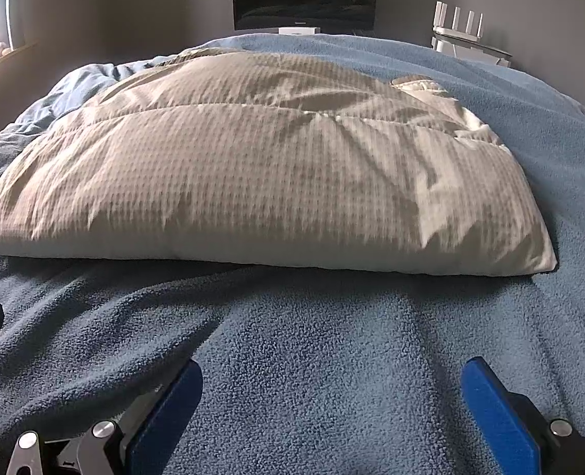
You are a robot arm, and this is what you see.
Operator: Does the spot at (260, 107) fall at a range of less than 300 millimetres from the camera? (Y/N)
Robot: Y
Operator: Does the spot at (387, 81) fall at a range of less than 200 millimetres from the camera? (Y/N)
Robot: N
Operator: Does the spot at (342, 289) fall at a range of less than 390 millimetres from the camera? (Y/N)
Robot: Y
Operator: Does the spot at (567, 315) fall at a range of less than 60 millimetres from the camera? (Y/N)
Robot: N
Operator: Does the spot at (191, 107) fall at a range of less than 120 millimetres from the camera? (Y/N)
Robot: N
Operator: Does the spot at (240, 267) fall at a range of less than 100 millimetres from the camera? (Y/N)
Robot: N
